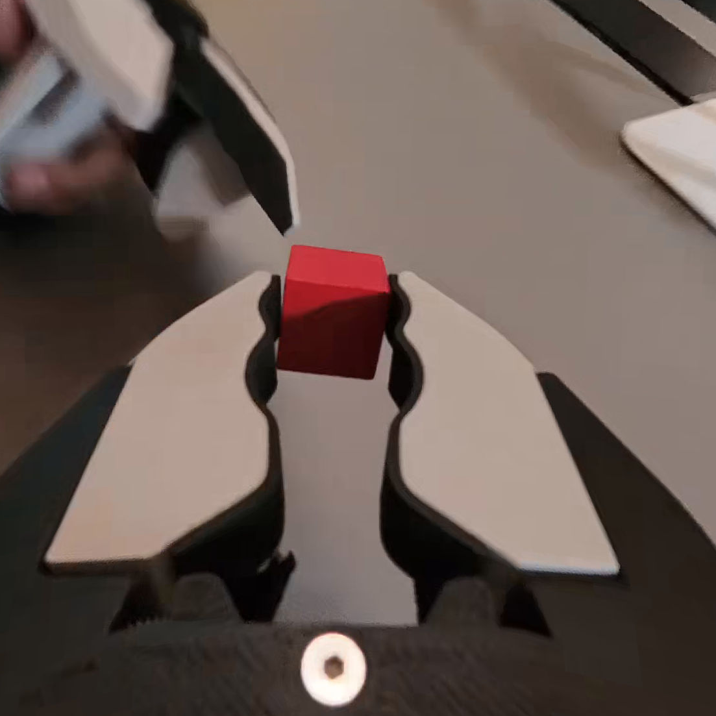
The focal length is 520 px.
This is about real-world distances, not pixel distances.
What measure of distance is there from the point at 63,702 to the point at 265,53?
35.8 cm

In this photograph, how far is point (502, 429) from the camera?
0.086m

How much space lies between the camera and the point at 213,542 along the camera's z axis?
0.069m

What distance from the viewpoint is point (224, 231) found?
0.243m

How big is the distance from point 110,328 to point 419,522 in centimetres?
17.5

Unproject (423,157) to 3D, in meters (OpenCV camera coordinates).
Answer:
(0.039, -0.123, 0.305)

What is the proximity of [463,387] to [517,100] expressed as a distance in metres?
0.342

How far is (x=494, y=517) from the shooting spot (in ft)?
0.239

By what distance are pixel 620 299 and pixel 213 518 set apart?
0.272 meters

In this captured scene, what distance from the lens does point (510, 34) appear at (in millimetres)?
408

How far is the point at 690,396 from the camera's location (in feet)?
0.864

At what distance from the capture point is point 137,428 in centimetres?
8.2

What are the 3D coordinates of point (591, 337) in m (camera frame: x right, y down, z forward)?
(0.115, -0.013, 0.266)

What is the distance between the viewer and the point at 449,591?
6.4 cm

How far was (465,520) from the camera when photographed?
7.2 centimetres

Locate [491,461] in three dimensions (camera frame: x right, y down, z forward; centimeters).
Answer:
(1.9, 1.5, 8.1)
